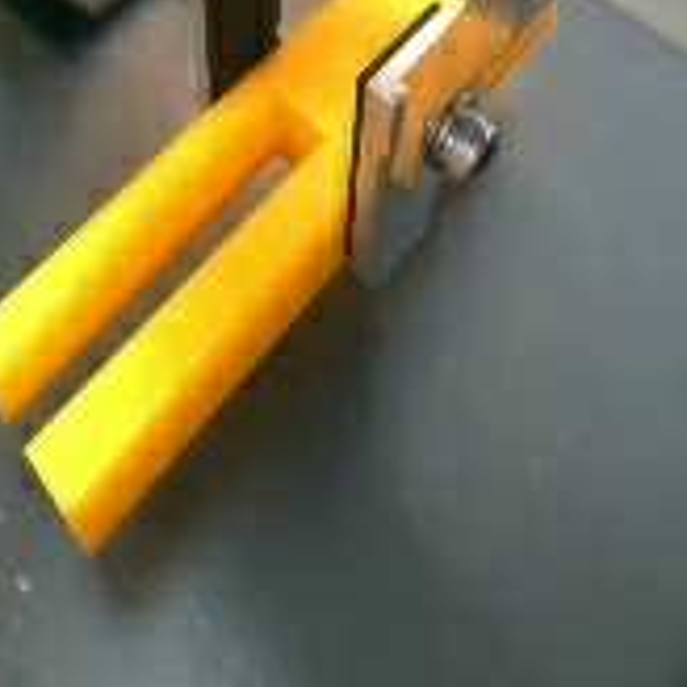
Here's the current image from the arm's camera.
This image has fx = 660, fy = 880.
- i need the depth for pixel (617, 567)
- 14.5 cm
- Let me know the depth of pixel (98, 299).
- 13.7 cm
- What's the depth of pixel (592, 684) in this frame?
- 13.5 cm
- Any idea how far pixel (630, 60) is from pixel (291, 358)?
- 13.3 cm
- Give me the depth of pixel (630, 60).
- 20.9 cm
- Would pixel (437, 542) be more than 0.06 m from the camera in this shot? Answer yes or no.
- yes
